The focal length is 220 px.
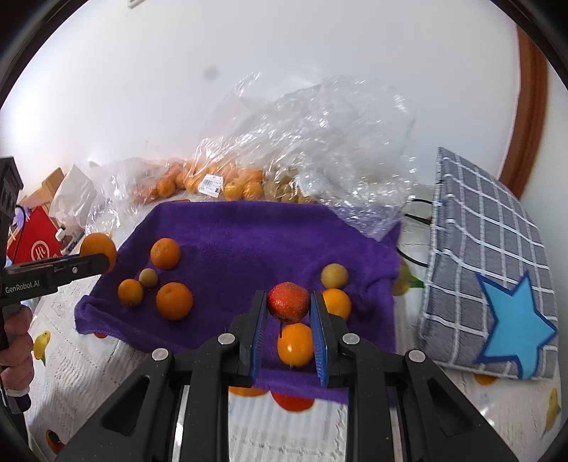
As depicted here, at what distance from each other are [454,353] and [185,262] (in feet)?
1.029

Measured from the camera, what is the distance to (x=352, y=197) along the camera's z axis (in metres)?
0.257

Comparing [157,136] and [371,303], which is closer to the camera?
[371,303]

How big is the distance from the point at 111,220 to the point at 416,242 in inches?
20.60

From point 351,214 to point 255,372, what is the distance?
21.6 centimetres

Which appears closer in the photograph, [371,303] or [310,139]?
[371,303]

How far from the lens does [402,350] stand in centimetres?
16.6

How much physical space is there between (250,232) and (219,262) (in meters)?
0.061

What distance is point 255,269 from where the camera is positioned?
245 mm

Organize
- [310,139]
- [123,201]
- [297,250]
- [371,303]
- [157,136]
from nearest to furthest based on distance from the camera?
[371,303], [297,250], [310,139], [123,201], [157,136]

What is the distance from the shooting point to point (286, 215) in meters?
0.284

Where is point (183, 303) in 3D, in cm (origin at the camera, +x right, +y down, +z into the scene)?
(-10.3, 6.1, 19.2)

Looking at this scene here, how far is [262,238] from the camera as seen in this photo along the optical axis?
0.926 feet

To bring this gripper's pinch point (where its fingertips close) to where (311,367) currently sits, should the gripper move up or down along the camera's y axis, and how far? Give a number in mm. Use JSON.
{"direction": "down", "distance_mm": 66}

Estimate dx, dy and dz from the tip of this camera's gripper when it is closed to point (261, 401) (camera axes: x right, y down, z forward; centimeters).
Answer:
(-2.4, 9.6, 1.7)

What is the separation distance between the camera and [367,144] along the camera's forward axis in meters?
0.228

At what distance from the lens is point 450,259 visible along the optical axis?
19.5 cm

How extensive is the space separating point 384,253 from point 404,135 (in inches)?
4.85

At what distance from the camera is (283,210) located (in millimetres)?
283

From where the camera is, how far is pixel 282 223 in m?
0.287

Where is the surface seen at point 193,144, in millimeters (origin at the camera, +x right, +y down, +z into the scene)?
(-212, -219, 422)

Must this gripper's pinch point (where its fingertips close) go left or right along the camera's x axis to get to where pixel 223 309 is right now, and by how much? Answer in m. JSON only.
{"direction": "left", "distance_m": 0.066}

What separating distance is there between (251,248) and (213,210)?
8.5cm

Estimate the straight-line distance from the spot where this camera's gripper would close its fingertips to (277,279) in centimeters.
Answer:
10.4

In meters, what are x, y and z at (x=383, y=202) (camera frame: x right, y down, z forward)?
(0.109, -0.046, 0.232)

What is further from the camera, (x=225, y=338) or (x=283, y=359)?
(x=283, y=359)

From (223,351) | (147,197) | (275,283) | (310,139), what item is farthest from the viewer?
(147,197)
